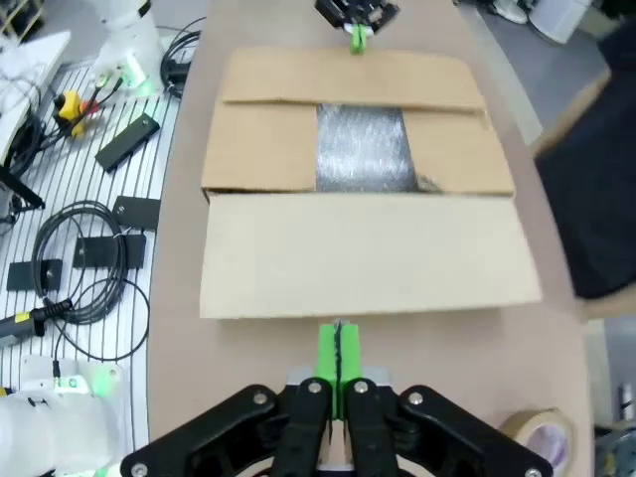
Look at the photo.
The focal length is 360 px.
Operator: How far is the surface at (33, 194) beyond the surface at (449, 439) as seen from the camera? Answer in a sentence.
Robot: The surface at (33, 194) is farther from the camera than the surface at (449, 439) by 39.3 centimeters.
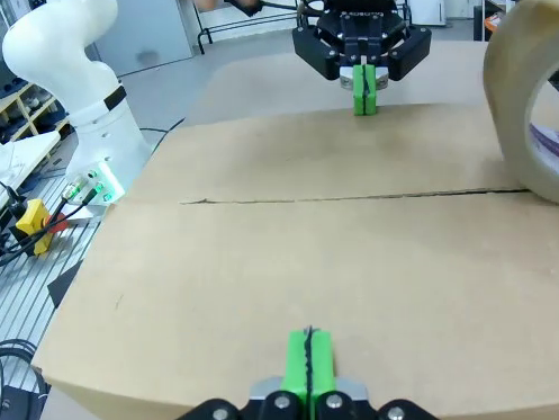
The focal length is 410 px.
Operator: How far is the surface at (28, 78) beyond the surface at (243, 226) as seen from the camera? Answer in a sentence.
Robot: The surface at (28, 78) is farther from the camera than the surface at (243, 226) by 28.7 centimeters.
